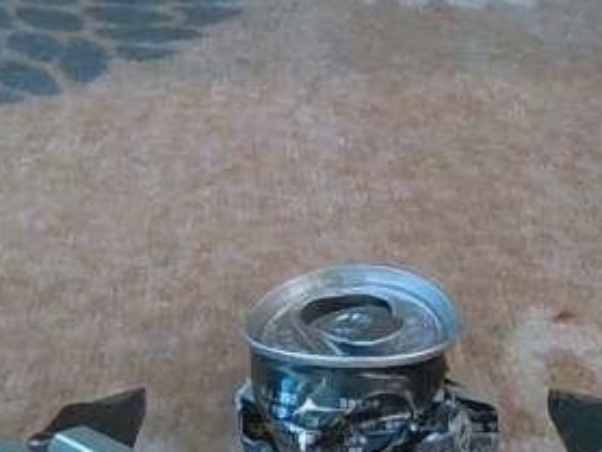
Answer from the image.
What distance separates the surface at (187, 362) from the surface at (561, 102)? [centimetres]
24 centimetres.
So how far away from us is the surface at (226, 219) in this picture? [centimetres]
33 centimetres.
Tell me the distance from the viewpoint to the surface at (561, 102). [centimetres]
42 centimetres.
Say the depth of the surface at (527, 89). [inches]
17 inches.
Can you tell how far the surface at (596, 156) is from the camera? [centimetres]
37 centimetres.
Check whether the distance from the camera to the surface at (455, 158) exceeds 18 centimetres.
Yes.
